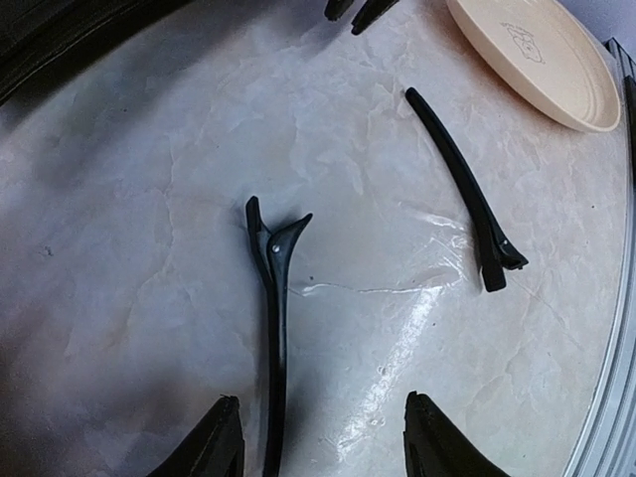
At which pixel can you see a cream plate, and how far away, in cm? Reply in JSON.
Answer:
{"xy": [537, 56], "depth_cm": 23.4}

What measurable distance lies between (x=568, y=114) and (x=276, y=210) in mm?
201

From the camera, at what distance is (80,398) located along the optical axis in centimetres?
10.7

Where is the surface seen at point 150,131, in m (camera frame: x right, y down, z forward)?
(-0.077, -0.049, 0.143)

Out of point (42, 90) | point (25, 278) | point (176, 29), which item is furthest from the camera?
point (176, 29)

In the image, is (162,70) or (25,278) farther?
(162,70)

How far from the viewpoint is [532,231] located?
0.18 meters

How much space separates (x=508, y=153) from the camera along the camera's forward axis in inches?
7.57

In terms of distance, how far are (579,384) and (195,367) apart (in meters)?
0.22

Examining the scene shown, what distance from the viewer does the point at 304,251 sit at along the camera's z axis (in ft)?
0.48

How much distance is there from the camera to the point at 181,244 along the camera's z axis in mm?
134

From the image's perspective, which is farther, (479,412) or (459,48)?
(459,48)

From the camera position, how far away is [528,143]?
0.20 metres

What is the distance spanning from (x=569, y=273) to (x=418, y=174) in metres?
0.12

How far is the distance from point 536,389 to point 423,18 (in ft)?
0.83

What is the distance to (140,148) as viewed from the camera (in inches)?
5.49

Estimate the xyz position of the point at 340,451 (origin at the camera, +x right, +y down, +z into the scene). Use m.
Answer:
(0.009, 0.087, 0.126)

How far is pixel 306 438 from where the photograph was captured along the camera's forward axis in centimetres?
12.5
